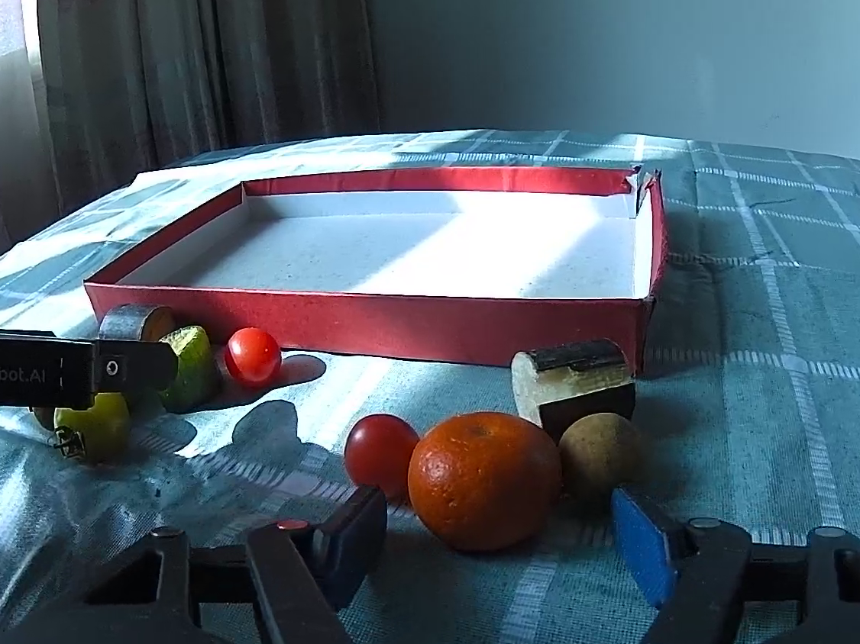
The orange at column 485, row 479 width? Tell me briefly. -> roughly 4.2 cm
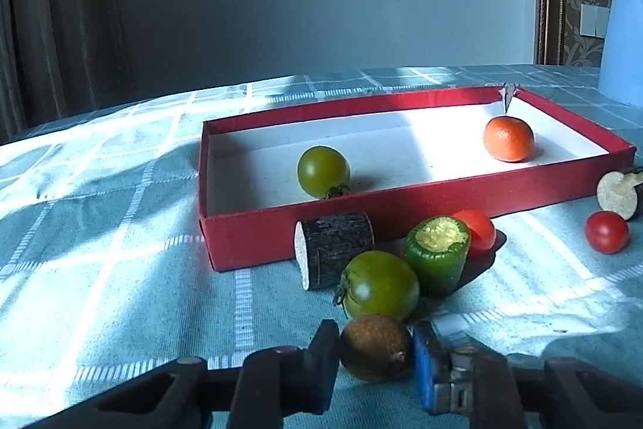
The cut green pepper at column 437, row 244 width? Tell me briefly. -> roughly 2.9 cm
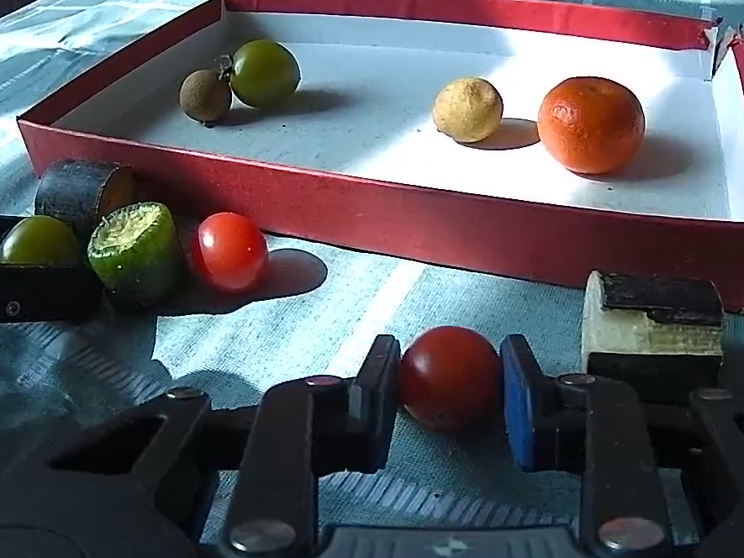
The tan fruit at column 466, row 112 width? Tell me briefly. -> roughly 2.9 cm
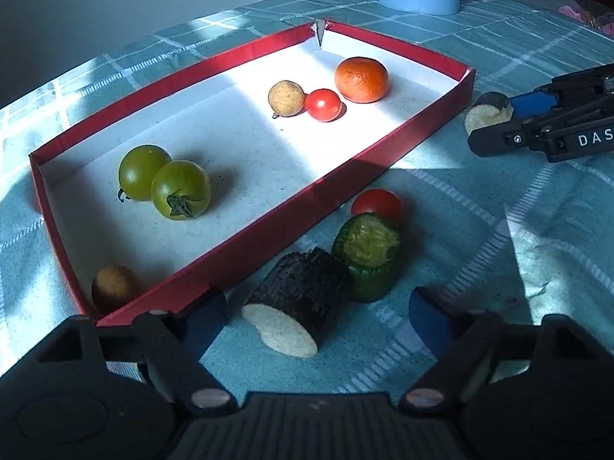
The small tan fruit at column 286, row 96 width? Tell me briefly. -> roughly 2.7 cm
